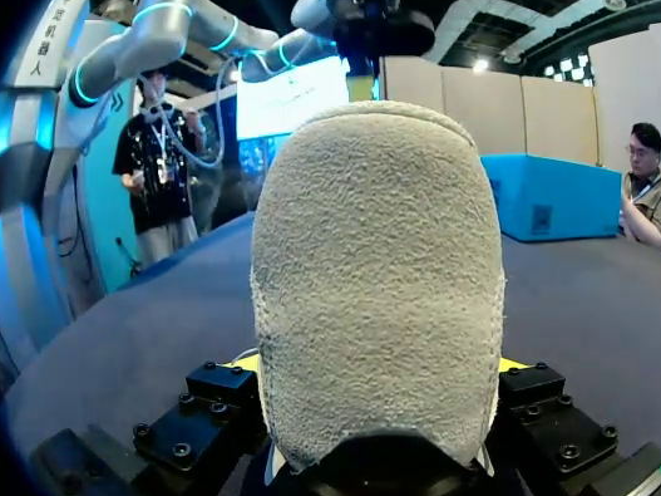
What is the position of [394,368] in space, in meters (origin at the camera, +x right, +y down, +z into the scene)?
(0.013, 0.026, 0.052)

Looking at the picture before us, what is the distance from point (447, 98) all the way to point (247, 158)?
180.1 centimetres

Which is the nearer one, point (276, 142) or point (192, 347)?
point (192, 347)

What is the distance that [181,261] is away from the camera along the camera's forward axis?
414mm

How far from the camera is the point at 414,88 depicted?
1.750m

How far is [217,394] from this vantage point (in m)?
0.072

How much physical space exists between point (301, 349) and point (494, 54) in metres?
5.874

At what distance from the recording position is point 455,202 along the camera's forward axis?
0.185 ft

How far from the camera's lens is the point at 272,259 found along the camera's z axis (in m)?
0.064

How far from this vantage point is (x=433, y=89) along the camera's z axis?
6.024ft

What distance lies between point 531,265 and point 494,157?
0.241m

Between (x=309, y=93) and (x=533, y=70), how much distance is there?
15.441ft

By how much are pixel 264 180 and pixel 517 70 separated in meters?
5.058

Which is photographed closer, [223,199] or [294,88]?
[294,88]

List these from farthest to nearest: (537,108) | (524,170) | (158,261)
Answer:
(537,108) → (158,261) → (524,170)

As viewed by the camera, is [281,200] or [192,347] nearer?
[281,200]

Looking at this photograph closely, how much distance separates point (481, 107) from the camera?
1832 millimetres

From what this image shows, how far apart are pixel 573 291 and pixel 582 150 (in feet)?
8.618

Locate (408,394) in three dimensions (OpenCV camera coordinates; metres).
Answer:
(0.016, 0.033, 0.050)

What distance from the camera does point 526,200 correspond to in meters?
0.320

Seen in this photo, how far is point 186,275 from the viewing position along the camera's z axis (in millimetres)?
344

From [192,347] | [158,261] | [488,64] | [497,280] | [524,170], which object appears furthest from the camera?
[488,64]

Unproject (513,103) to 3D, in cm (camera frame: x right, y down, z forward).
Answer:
(161.0, -137.5, 173.0)
